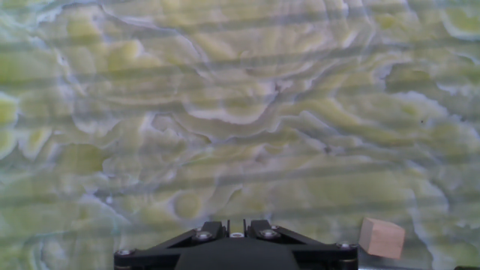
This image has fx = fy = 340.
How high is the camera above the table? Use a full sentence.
The lens's height over the table is 0.345 metres.
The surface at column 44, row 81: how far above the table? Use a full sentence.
The surface at column 44, row 81 is 0.000 metres above the table.
